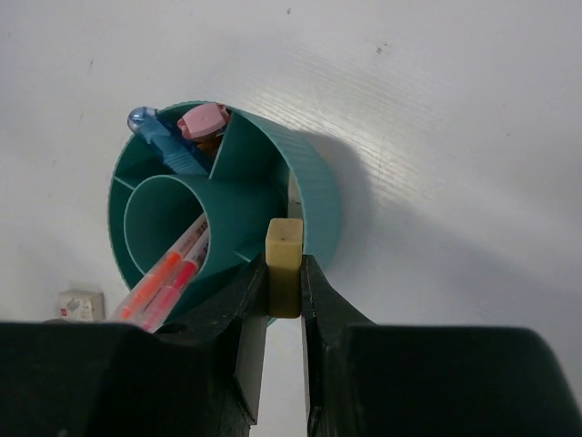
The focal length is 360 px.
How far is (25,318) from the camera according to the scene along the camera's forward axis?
0.454 metres

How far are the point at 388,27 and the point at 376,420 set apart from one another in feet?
0.894

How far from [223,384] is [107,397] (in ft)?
0.112

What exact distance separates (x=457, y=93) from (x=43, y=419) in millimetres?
263

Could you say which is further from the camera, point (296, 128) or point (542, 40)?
point (296, 128)

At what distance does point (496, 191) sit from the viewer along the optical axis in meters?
0.234

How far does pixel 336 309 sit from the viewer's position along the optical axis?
87 millimetres

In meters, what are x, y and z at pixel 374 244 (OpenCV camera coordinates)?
(0.057, 0.021, 0.269)

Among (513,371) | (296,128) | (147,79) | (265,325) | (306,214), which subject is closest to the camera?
(513,371)

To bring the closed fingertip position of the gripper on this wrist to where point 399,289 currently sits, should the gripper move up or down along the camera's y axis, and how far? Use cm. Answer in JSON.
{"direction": "down", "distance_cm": 3.5}

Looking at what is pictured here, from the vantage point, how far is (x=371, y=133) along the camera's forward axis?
0.859 ft

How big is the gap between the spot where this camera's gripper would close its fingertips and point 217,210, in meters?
0.061

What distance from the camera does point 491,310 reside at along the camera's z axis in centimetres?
24.2

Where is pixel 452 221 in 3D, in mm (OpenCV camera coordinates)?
(106, 4, 247)

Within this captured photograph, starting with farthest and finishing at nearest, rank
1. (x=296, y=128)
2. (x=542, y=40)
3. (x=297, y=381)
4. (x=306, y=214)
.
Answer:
(x=297, y=381)
(x=296, y=128)
(x=542, y=40)
(x=306, y=214)

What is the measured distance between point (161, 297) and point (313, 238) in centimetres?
8.5

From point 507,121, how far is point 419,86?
0.201ft

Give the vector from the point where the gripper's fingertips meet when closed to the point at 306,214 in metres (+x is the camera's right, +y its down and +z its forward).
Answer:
(0.010, -0.020, 0.040)

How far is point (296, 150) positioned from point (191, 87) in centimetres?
16.3

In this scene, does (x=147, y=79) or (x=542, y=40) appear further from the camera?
(x=147, y=79)

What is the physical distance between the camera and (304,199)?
0.189 meters

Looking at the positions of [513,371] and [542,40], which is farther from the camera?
[542,40]

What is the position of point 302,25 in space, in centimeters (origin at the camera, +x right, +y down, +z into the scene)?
(0.3, -14.7, 27.4)

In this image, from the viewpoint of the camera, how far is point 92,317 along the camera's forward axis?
1.256 feet

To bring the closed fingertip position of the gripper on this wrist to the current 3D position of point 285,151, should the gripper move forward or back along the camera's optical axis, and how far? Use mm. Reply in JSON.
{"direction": "forward", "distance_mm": 43}

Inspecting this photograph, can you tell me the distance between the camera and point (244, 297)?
96 millimetres

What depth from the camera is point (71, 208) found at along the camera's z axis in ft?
1.308
